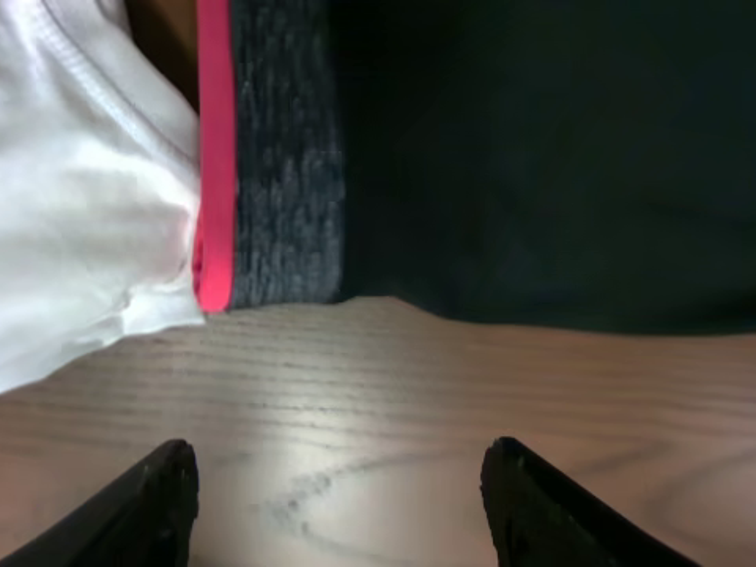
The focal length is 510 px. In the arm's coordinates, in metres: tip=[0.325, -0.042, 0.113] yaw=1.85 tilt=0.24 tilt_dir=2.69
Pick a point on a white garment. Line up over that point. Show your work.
White garment: pixel (18, 131)
Spot straight below the gripper: (296, 307)
Error right in the picture ≈ -0.079 m
Error up in the picture ≈ 0.060 m
Picture right, in the arm's axes = (cos(yaw), sin(yaw)) = (cos(1.85), sin(1.85)) = (-0.276, 0.961)
Picture up, in the arm's axes = (-sin(yaw), cos(yaw)) = (-0.961, -0.276)
Move = error right · picture right + error up · picture up = -0.079 · (-0.276, 0.961) + 0.060 · (-0.961, -0.276) = (-0.036, -0.092) m
New position = tip + move = (0.325, -0.042) + (-0.036, -0.092) = (0.289, -0.134) m
Distance to move = √((-0.036)² + (-0.092)²) = 0.099 m
Lined up before the move (within 0.02 m)? 0.099 ≥ 0.02, so no
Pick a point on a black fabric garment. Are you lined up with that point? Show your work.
Black fabric garment: pixel (592, 142)
Spot straight below the gripper: (296, 307)
Error right in the picture ≈ 0.126 m
Error up in the picture ≈ 0.059 m
Picture right, in the arm's axes = (cos(yaw), sin(yaw)) = (cos(1.85), sin(1.85)) = (-0.276, 0.961)
Picture up, in the arm's axes = (-sin(yaw), cos(yaw)) = (-0.961, -0.276)
Move = error right · picture right + error up · picture up = 0.126 · (-0.276, 0.961) + 0.059 · (-0.961, -0.276) = (-0.091, 0.105) m
New position = tip + move = (0.325, -0.042) + (-0.091, 0.105) = (0.234, 0.063) m
Distance to move = √((-0.091)² + 0.105²) = 0.139 m
Lined up (within 0.02 m)? 0.139 ≥ 0.02, so no
